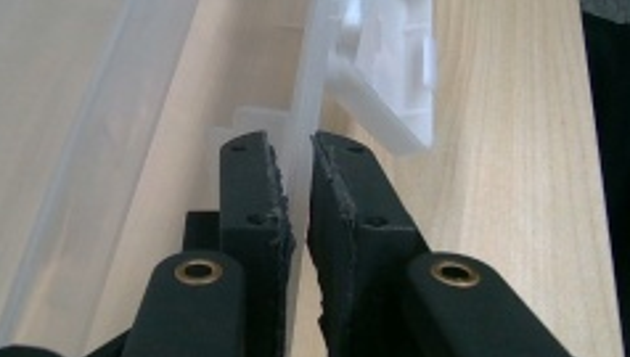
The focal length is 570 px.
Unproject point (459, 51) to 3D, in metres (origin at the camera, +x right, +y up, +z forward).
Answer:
(0.063, 0.057, 0.261)

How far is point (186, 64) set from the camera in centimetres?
24.4

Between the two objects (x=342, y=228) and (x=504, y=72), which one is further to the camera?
(x=504, y=72)

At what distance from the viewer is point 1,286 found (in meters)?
0.19

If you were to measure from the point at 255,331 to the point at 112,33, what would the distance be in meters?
0.20

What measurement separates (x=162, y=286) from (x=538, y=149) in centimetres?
20.2

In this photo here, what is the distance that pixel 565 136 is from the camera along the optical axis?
9.55 inches

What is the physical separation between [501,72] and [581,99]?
0.108ft

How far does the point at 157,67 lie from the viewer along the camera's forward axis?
0.24 metres

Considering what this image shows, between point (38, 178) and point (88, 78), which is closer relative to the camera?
point (38, 178)

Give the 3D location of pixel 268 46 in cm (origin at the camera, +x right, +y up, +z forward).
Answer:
(-2.1, 5.9, 25.3)

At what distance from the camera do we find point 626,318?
0.27 m

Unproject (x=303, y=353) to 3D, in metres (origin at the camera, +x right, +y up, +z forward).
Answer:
(-0.005, -0.057, 0.191)

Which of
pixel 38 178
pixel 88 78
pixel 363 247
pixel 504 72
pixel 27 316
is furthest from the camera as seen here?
pixel 504 72

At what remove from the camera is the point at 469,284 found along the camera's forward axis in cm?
7.3

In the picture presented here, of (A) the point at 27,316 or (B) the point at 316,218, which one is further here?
(A) the point at 27,316

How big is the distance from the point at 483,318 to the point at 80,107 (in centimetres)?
20.0

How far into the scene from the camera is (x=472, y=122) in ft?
0.80

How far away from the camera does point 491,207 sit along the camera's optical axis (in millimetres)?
223

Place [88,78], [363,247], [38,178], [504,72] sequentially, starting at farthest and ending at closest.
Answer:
[504,72] → [88,78] → [38,178] → [363,247]

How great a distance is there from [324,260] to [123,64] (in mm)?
181

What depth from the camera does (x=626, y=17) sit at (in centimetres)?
116.0

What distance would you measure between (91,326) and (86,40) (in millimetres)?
129
